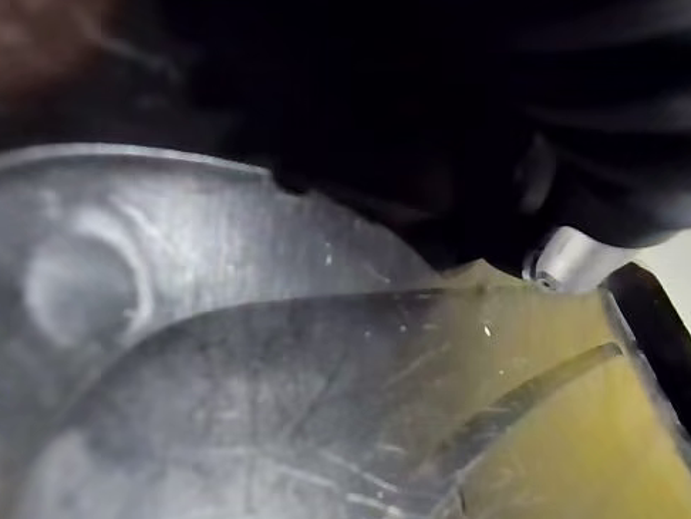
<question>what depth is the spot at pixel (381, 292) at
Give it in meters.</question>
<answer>0.089 m or so.</answer>
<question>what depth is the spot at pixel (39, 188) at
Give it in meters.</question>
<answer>0.069 m or so.</answer>
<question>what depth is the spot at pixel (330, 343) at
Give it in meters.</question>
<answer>0.082 m or so.</answer>
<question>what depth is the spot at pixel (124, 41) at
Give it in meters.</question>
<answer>0.075 m or so.</answer>
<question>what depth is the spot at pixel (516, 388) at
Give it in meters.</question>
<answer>0.096 m or so.</answer>
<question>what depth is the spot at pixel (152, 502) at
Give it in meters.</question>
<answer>0.060 m or so.</answer>
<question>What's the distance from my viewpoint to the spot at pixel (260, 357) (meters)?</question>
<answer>About 0.075 m.</answer>
